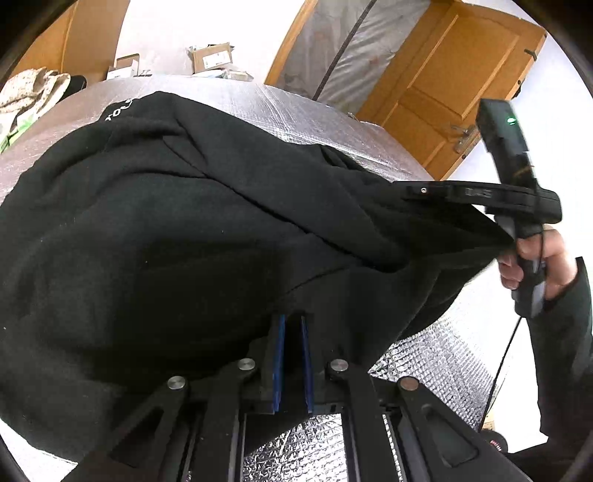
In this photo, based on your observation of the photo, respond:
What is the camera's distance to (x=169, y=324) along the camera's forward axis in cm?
10.2

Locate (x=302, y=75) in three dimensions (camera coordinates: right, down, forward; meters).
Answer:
(0.049, -1.299, 1.236)

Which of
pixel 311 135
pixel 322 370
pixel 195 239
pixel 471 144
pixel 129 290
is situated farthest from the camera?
pixel 471 144

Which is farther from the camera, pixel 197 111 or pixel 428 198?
pixel 428 198

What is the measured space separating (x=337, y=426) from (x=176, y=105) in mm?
282

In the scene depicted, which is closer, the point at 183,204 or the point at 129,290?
the point at 129,290

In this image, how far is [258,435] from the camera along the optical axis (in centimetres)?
8.7

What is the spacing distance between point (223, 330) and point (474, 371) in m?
0.285

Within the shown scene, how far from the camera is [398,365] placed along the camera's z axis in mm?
160

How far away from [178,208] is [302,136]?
0.240 meters

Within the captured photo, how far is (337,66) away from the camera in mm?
1200

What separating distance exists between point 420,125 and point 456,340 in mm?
1270

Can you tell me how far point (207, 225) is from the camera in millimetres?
142

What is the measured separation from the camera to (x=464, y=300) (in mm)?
255

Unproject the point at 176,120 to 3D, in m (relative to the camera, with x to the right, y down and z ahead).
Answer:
(-0.107, -0.124, 0.156)

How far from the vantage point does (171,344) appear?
0.098 metres

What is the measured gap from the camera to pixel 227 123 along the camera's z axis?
160 mm
